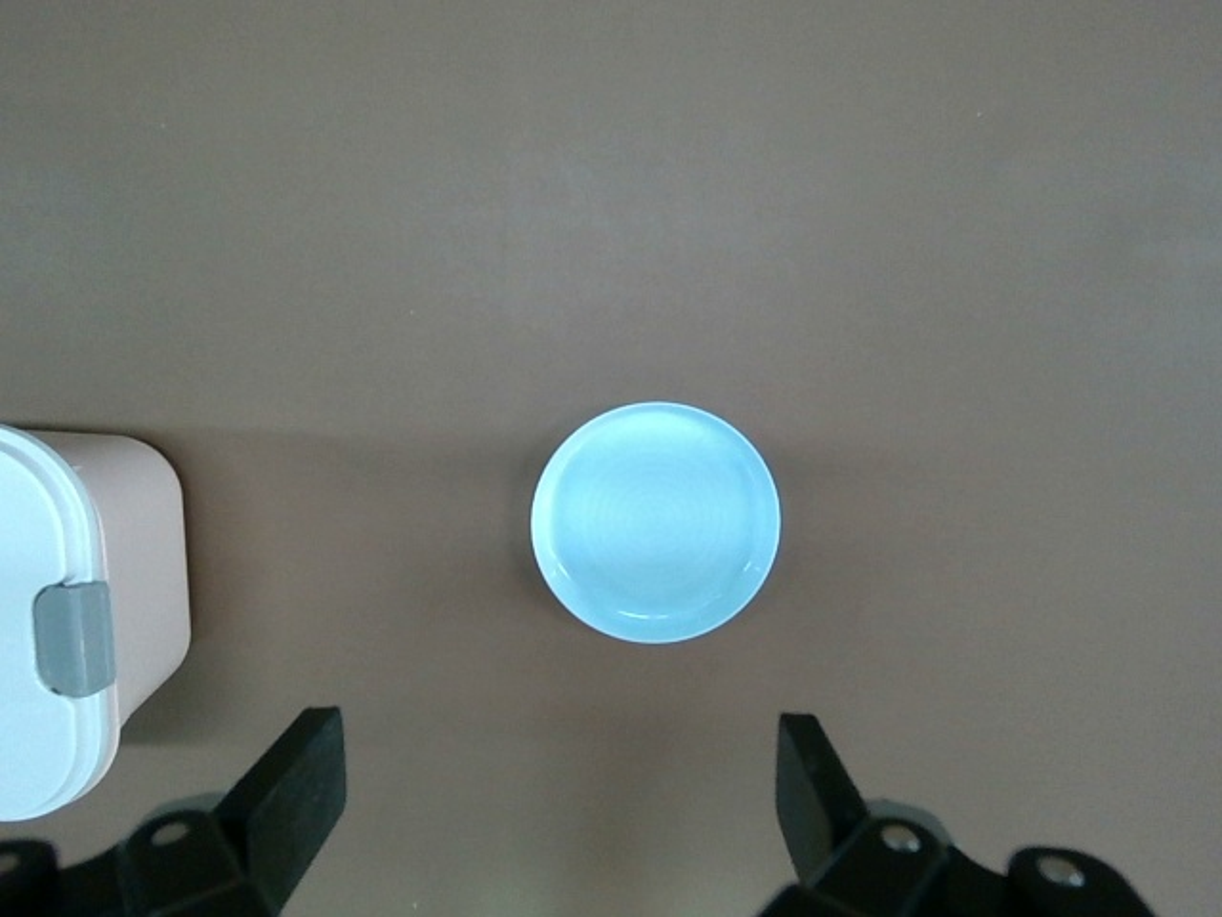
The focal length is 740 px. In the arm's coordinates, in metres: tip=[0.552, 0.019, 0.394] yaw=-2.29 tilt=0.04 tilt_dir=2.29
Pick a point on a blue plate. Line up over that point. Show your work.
Blue plate: pixel (655, 516)
Spot straight below the gripper: (598, 461)
Gap right in the picture ≈ 0.042 m
Gap up in the picture ≈ -0.044 m
Picture right, in the arm's axes = (cos(yaw), sin(yaw)) = (cos(-2.29), sin(-2.29)) = (-0.659, -0.752)
Picture up, in the arm's axes = (-sin(yaw), cos(yaw)) = (0.752, -0.659)
Move = gap right · picture right + gap up · picture up = 0.042 · (-0.659, -0.752) + (-0.044) · (0.752, -0.659) = (-0.061, -0.003) m
New position = tip + move = (0.552, 0.019) + (-0.061, -0.003) = (0.491, 0.016) m
Distance to move = √((-0.061)² + (-0.003)²) = 0.061 m
Lined up before the move (within 0.02 m)? 0.061 ≥ 0.02, so no
